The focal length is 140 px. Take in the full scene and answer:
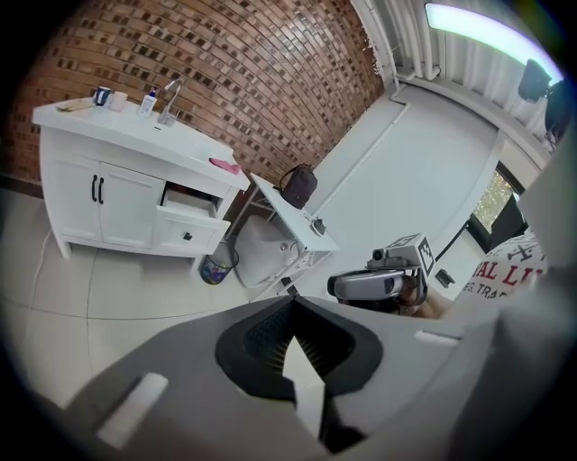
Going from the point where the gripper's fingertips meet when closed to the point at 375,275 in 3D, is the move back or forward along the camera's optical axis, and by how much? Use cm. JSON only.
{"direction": "forward", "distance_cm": 3.4}

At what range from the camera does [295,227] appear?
2.511 ft

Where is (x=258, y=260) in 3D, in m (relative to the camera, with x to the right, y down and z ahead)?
(-0.247, 0.236, 0.991)

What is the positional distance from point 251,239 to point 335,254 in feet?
2.583

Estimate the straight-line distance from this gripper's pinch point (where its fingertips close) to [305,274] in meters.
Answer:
1.367

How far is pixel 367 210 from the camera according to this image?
3.717ft

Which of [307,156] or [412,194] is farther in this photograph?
[307,156]

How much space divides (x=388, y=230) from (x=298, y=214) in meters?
0.773

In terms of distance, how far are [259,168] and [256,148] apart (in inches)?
7.61

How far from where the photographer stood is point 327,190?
53.91 inches

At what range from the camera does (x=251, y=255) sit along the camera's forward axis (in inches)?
40.86

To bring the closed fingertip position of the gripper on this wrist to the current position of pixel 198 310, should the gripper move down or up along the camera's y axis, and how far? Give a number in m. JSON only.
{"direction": "down", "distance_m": 0.489}

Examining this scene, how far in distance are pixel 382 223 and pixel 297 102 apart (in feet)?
4.089

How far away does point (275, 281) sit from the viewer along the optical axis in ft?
3.142

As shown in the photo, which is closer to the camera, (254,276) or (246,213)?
(254,276)

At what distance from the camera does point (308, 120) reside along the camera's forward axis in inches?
40.61

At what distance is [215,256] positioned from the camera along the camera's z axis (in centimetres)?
109.8

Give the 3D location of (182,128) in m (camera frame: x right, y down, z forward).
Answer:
(-0.689, -0.642, 0.607)

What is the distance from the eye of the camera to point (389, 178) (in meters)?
1.033

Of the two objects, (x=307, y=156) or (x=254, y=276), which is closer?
(x=254, y=276)

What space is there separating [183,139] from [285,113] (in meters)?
0.781

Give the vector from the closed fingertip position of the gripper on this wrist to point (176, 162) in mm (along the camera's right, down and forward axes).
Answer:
(-451, -312, 292)

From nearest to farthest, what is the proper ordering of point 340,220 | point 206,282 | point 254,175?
point 206,282 < point 254,175 < point 340,220

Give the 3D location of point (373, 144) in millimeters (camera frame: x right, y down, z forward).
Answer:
(829, -856, 1120)

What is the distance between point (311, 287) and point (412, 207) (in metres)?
1.210

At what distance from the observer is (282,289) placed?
1441 mm

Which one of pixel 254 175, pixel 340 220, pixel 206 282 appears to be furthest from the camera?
pixel 340 220
